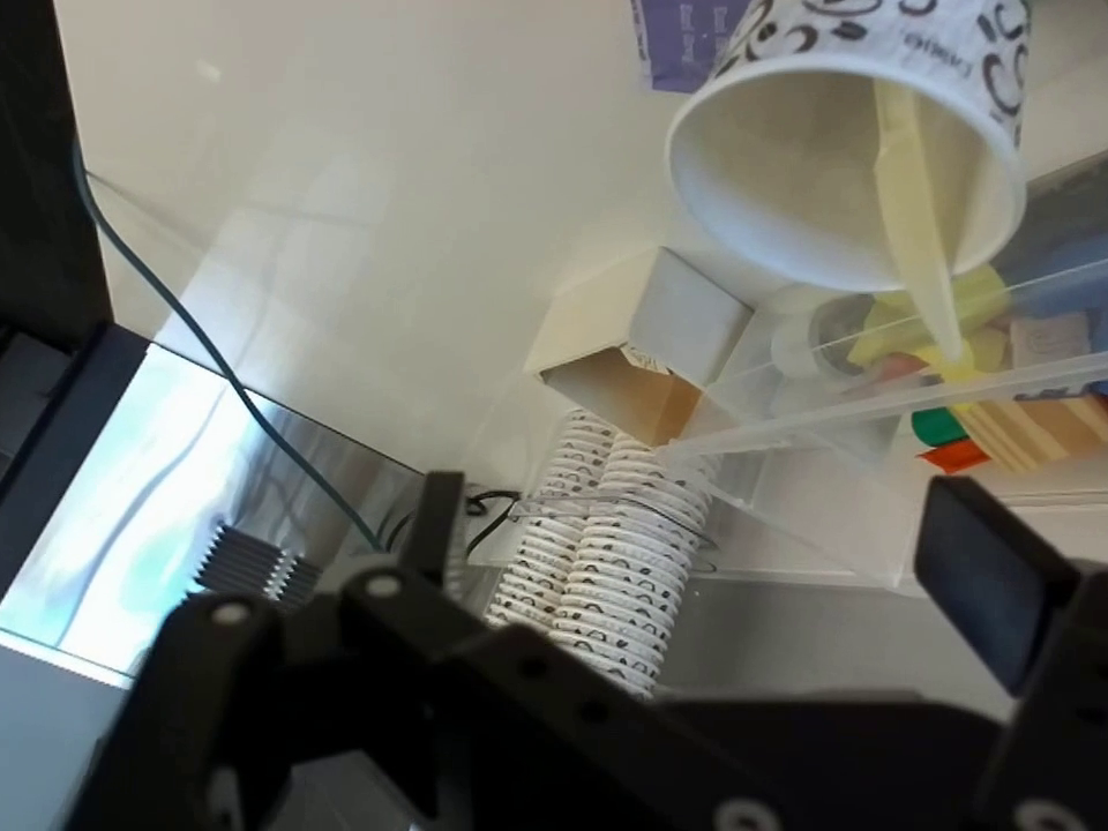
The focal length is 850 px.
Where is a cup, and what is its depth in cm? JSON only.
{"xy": [775, 130], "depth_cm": 25.2}
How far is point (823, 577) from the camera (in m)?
0.60
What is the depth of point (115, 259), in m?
0.93
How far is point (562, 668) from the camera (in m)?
0.09
